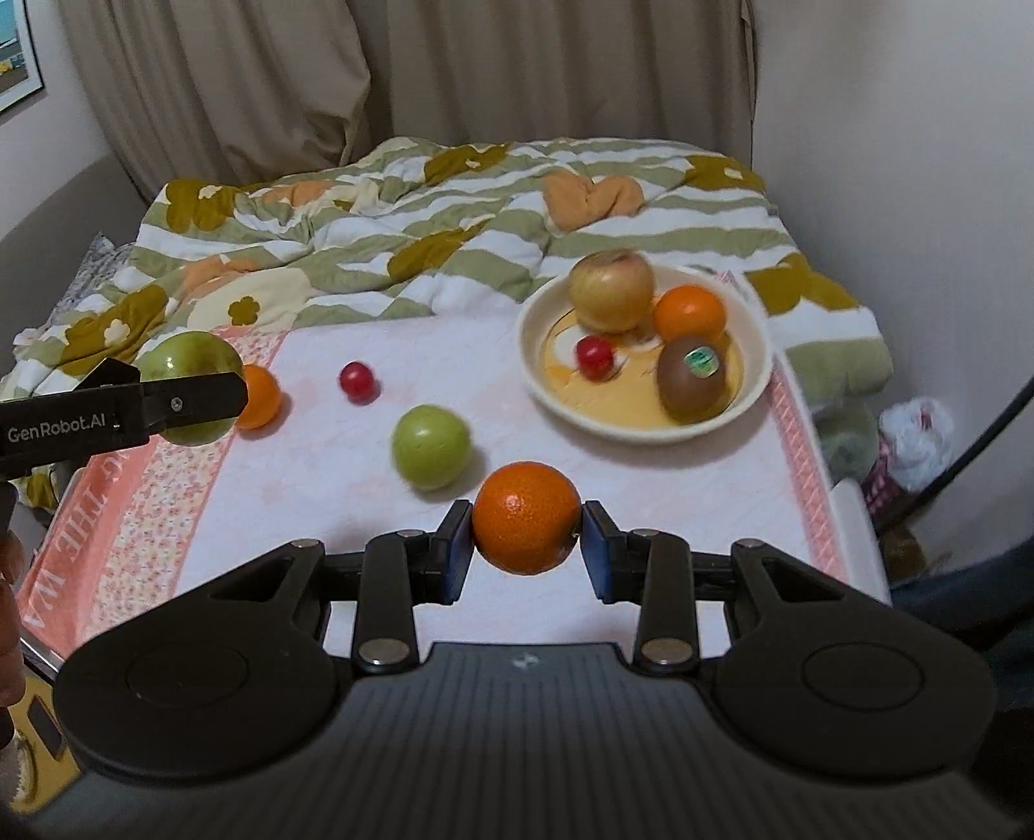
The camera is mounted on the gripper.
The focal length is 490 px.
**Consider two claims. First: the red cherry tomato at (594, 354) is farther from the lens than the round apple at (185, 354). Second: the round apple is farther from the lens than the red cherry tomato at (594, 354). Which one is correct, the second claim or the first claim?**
the first claim

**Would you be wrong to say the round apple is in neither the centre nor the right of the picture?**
no

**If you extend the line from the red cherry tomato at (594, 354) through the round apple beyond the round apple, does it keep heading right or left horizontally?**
left

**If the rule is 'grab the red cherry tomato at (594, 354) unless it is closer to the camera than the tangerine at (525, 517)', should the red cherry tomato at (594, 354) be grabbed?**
yes

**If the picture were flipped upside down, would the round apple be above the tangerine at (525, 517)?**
no

